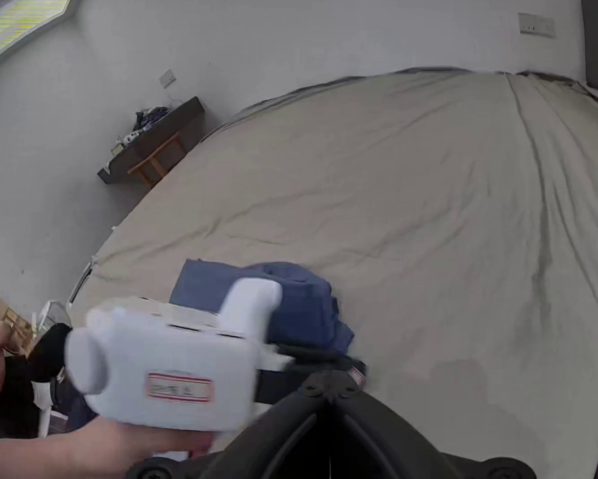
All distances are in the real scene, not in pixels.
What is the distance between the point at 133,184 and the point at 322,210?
2373mm

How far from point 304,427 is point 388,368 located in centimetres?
19.1

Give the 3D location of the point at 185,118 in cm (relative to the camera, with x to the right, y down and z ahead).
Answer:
(-79.0, -84.6, 155.4)

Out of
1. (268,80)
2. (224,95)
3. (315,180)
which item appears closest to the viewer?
(315,180)

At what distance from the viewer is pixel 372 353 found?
24.0 centimetres

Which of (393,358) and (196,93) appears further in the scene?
(196,93)

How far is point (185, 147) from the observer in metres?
1.744

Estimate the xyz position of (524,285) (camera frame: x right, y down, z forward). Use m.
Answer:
(0.255, 0.045, 0.209)

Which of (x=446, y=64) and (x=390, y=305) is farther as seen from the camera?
(x=446, y=64)

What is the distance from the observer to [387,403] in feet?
0.649

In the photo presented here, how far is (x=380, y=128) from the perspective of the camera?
600 mm

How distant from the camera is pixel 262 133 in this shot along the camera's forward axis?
36.59 inches

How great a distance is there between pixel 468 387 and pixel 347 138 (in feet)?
1.960

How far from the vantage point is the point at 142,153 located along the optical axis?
1346 mm

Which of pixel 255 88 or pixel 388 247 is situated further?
pixel 255 88

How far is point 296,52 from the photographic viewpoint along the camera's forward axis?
3.787ft

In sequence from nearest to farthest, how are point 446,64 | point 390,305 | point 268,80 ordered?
point 390,305 → point 446,64 → point 268,80

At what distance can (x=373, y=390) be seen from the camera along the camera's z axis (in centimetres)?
21.3

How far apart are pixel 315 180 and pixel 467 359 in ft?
1.396

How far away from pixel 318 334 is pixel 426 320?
4.63 inches

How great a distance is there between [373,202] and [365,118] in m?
0.406

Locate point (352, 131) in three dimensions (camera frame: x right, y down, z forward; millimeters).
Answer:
(136, -292, 638)

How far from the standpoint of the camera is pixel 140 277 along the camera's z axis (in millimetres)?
559
